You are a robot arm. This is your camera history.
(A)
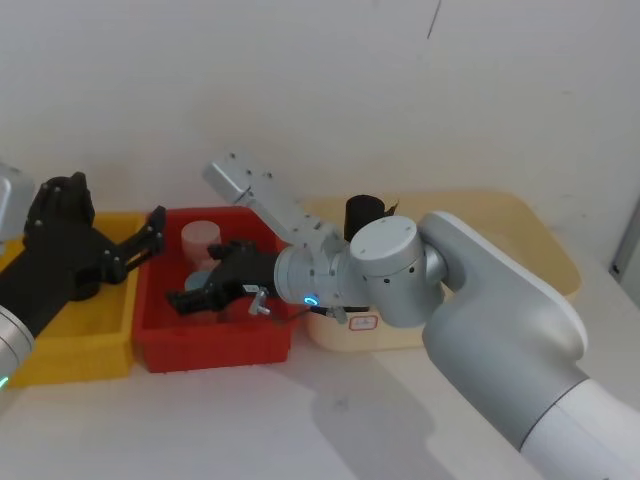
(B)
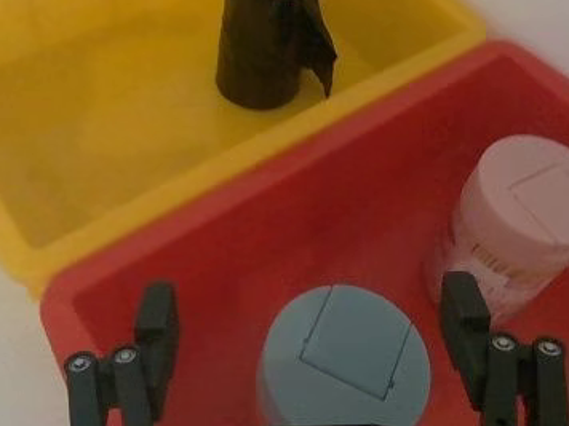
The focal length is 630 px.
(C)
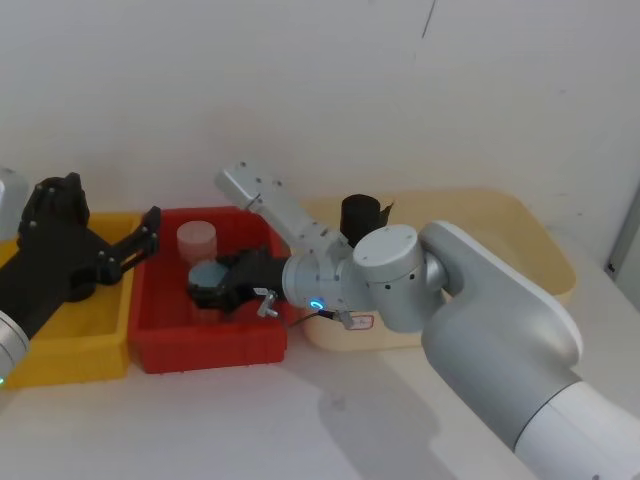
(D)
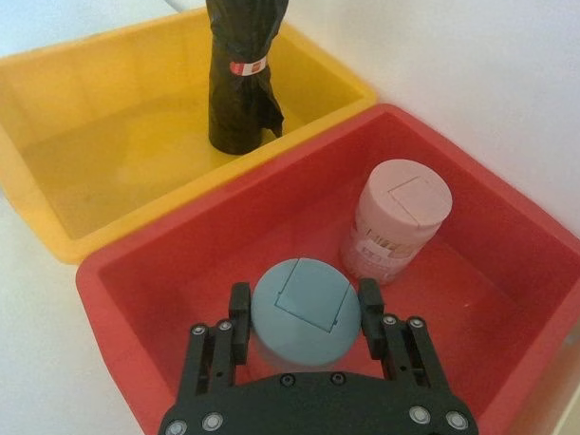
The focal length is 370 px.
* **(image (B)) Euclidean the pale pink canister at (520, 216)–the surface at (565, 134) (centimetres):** 8
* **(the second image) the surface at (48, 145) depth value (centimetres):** 31
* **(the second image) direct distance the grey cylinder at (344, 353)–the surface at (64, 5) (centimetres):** 25
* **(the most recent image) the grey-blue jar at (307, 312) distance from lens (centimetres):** 16
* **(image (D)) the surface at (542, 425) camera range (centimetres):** 16
